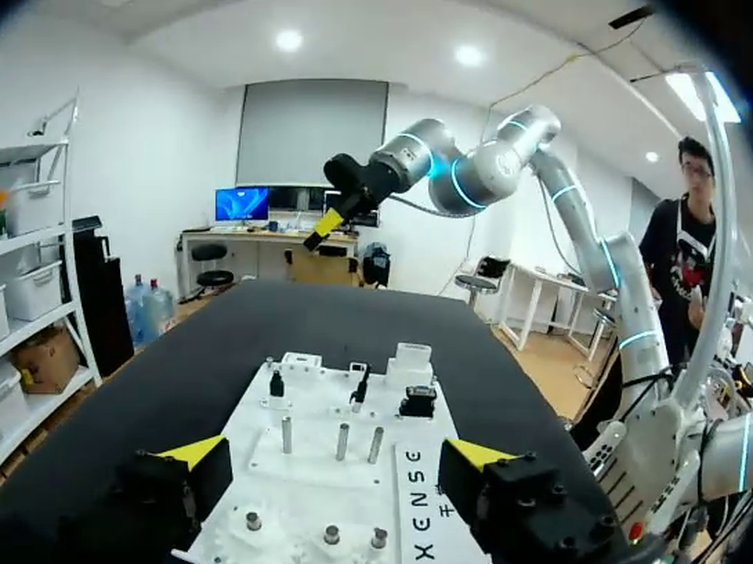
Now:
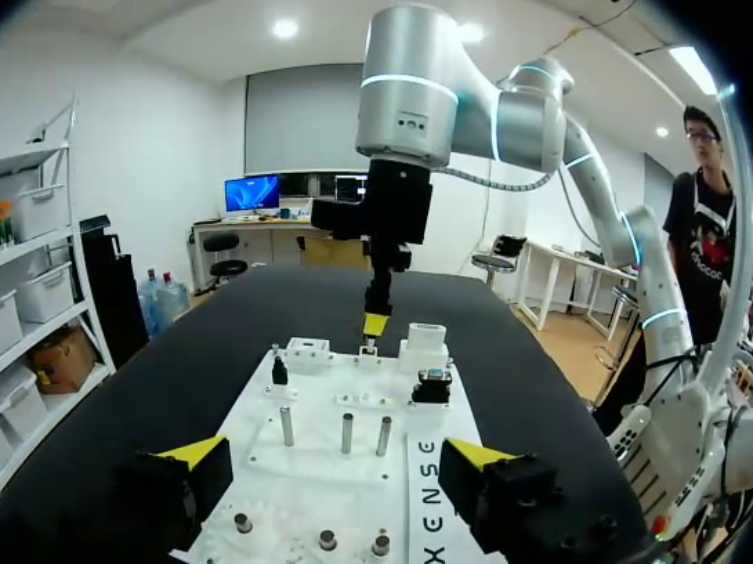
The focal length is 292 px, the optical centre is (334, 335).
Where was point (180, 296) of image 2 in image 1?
[165, 303]
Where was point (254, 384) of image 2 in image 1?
[252, 395]
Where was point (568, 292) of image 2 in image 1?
[550, 313]
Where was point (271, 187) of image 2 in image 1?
[261, 199]
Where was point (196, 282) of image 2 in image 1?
[182, 290]
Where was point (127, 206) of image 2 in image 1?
[120, 209]
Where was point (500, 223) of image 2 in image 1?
[485, 245]
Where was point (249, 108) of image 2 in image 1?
[245, 118]
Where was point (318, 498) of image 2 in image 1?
[316, 500]
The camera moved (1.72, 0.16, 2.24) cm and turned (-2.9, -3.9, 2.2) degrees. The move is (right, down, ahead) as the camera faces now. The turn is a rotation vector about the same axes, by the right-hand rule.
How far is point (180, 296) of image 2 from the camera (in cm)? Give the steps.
Match in image 1: (165, 303)
Lens distortion: too large to triangulate
Depth by eye: about 178.5 cm
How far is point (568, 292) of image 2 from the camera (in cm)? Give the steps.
Match in image 1: (550, 313)
Lens distortion: too large to triangulate
Depth by eye: about 248.2 cm
